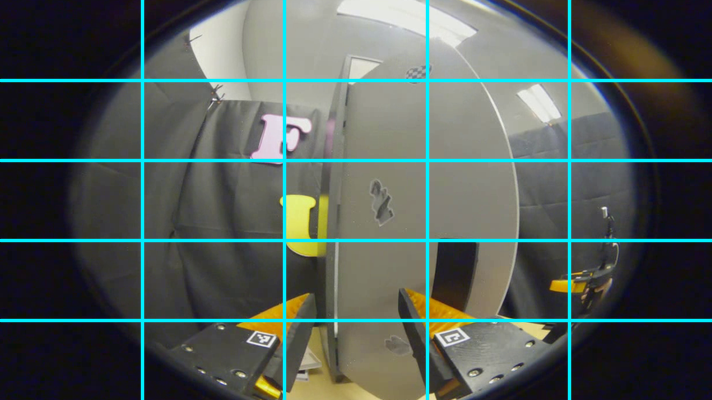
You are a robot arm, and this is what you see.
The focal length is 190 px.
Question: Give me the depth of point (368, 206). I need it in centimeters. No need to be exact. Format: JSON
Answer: {"value_cm": 26}

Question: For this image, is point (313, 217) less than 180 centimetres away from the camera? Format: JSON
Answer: {"value": true}

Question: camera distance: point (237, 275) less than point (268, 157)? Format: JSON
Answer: {"value": true}

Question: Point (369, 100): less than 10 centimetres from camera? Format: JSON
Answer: {"value": false}

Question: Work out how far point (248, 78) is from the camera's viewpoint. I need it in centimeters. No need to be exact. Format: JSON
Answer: {"value_cm": 150}

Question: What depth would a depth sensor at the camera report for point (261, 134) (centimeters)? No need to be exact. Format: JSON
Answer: {"value_cm": 83}

